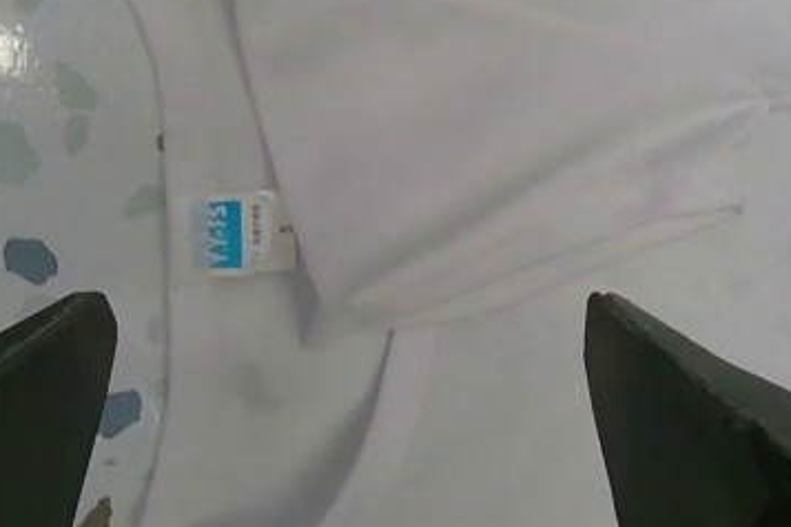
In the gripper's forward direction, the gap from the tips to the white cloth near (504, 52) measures 14 cm.
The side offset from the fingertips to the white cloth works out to 5 cm to the right.
